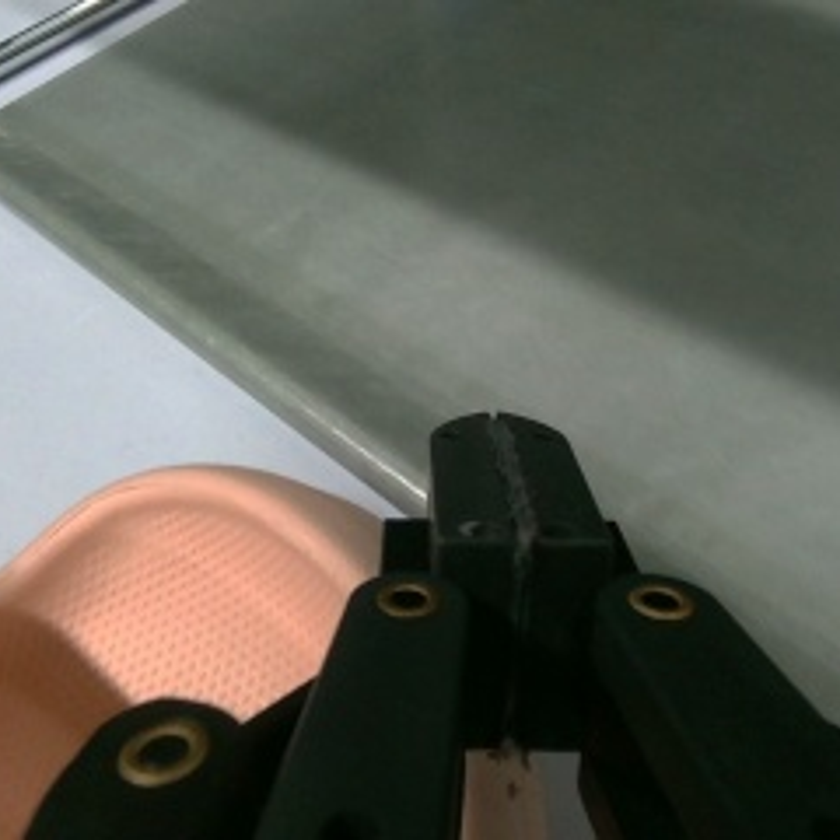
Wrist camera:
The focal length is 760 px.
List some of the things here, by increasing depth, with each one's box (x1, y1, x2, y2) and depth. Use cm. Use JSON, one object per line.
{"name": "black plastic part", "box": [256, 574, 469, 840], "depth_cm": 6.6}
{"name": "black plastic part", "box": [430, 413, 616, 749], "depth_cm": 10.0}

